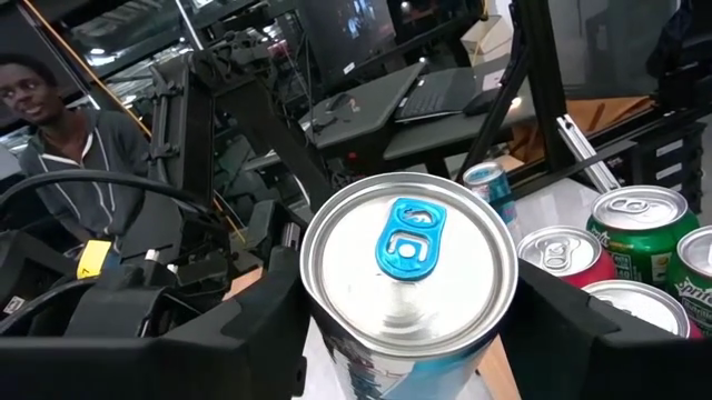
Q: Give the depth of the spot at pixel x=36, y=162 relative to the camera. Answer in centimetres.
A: Around 148.2 cm.
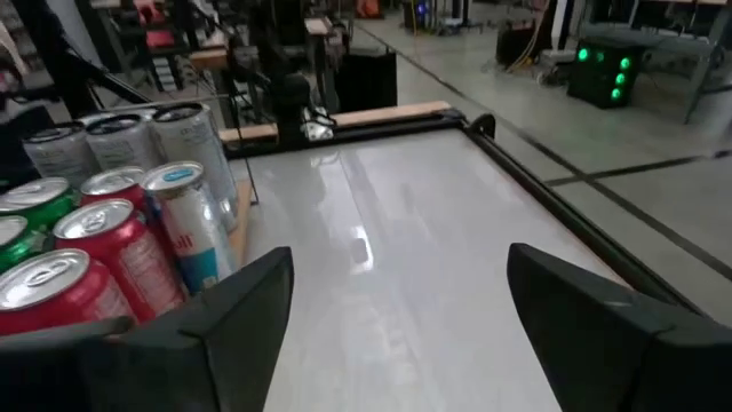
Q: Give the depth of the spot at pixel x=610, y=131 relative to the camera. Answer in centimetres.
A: Around 249.9 cm.
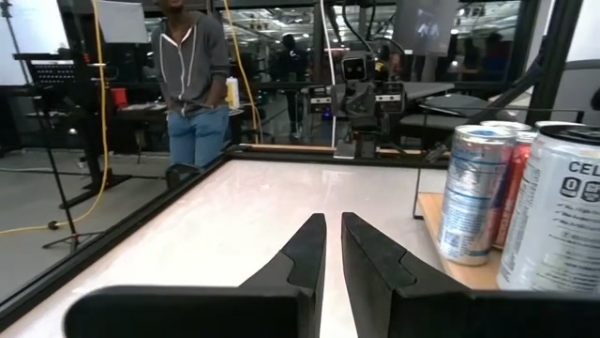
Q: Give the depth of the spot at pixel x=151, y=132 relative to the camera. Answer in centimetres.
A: Around 369.9 cm.
